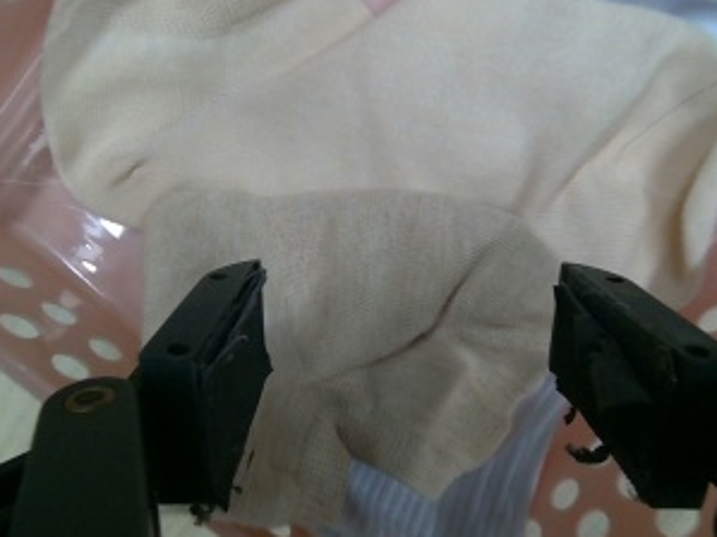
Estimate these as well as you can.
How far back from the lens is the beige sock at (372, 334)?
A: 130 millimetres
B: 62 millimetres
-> A
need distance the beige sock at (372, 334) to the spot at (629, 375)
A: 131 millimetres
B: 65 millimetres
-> B
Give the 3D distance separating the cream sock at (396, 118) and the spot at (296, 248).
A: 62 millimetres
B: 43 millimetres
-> B
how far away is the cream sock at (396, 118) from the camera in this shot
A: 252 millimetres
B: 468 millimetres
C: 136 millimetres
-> C
